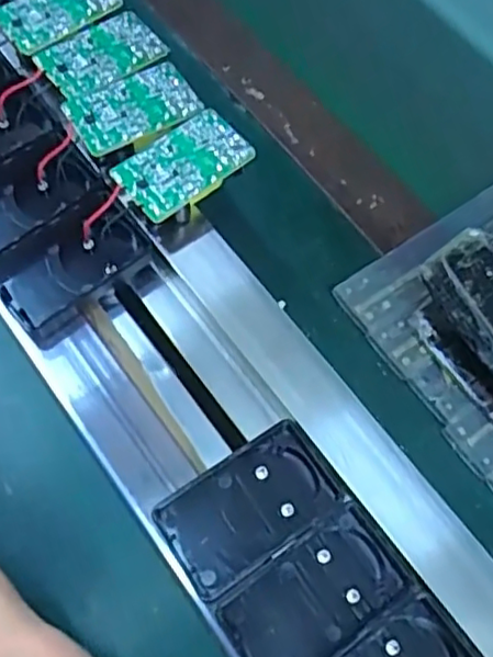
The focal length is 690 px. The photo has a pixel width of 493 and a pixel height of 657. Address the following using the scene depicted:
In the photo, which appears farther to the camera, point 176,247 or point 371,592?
point 176,247

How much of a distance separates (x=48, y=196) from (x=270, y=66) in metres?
0.201

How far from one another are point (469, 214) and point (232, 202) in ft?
0.501

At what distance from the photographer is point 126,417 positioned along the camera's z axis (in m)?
0.321

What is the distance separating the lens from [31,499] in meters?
0.353

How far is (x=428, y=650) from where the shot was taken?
0.283m

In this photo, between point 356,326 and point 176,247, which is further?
point 356,326

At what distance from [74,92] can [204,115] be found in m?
0.069

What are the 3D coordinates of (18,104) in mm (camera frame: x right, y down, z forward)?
(-121, -119, 360)

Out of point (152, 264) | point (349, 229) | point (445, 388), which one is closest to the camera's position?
point (152, 264)

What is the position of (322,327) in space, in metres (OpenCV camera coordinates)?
(0.046, -0.001, 0.413)

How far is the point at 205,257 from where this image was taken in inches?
14.11

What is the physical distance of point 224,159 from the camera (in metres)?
0.337

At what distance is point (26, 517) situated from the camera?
0.354 metres

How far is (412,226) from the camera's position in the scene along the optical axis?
43.2 cm

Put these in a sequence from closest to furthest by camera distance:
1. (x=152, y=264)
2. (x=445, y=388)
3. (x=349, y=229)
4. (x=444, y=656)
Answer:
1. (x=444, y=656)
2. (x=152, y=264)
3. (x=445, y=388)
4. (x=349, y=229)

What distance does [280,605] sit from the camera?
28.7cm

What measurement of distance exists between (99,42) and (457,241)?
0.224 metres

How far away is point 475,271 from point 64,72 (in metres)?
0.244

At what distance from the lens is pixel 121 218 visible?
33.4 cm

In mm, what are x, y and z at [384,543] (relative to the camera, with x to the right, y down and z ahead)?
(56, 87, 284)
